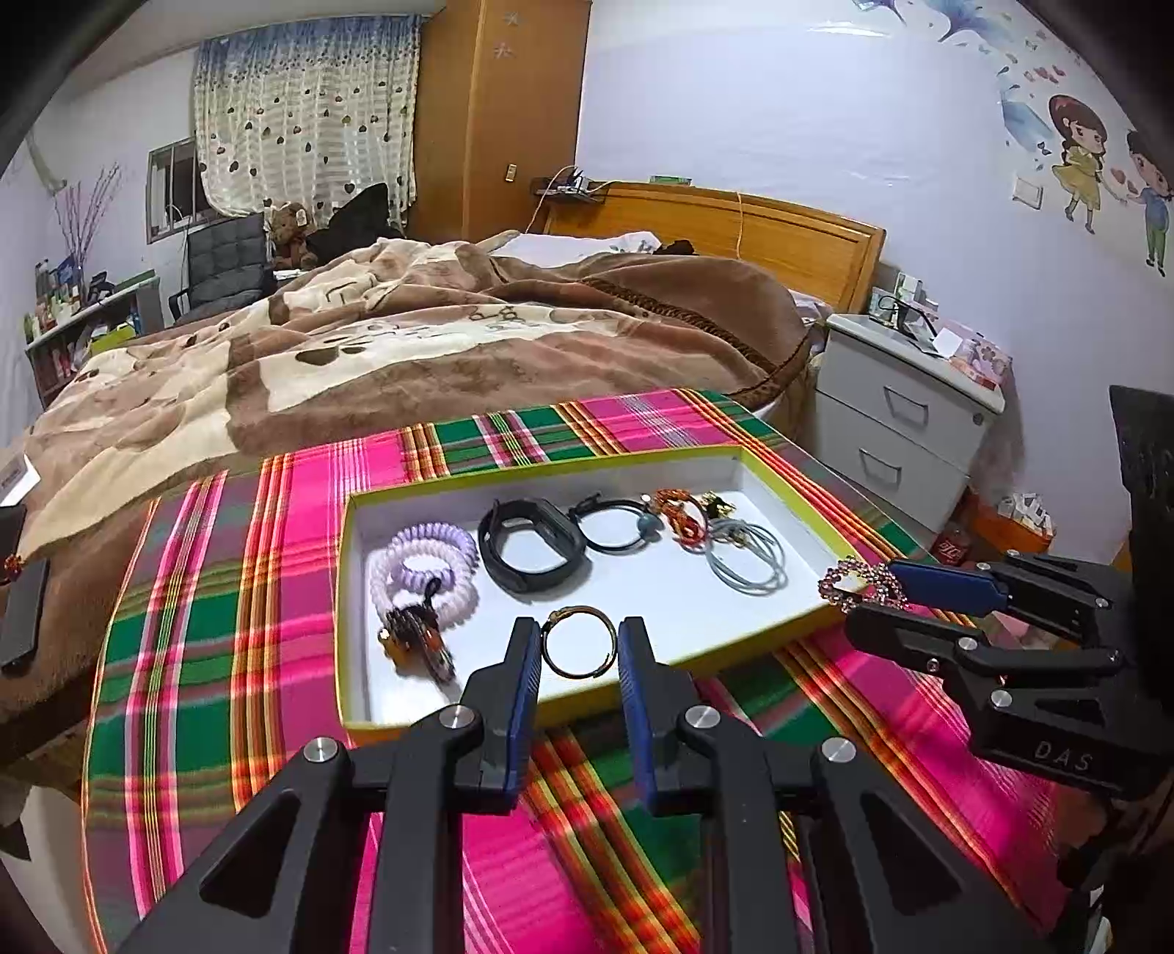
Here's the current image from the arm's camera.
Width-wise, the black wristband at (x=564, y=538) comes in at 5.9 centimeters.
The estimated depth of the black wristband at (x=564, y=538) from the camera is 25.8 centimeters.
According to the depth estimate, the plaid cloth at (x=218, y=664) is 17.1 centimeters from the camera.
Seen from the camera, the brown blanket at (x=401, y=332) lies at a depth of 74.4 centimeters.
